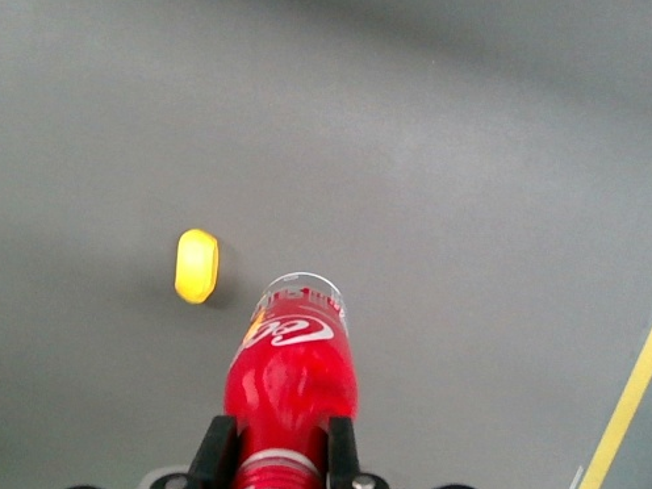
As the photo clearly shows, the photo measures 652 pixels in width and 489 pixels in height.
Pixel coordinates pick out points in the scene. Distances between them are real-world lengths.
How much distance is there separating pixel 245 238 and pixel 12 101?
0.299 metres

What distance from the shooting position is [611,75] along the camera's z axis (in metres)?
0.573

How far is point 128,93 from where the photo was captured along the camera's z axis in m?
0.558

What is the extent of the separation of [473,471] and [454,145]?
1.339 feet

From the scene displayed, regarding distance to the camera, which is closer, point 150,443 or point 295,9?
point 295,9

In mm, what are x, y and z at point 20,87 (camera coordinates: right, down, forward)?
(-338, -174, 553)

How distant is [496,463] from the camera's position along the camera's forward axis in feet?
2.089

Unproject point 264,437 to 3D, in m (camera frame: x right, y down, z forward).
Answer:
(-0.016, 0.051, 0.130)

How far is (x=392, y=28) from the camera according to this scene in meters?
0.558

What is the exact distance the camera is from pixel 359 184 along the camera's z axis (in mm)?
581

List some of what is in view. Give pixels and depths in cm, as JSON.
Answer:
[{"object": "slim red-labelled coke bottle", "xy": [287, 376], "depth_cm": 15.1}]

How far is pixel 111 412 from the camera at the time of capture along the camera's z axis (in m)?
0.611

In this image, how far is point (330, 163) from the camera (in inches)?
22.69

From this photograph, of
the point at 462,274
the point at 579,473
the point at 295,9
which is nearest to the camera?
the point at 295,9

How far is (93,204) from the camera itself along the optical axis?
574mm

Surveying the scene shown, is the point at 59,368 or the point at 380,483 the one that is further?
the point at 59,368

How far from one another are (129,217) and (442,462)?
48.8cm

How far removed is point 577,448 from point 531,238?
0.923 ft
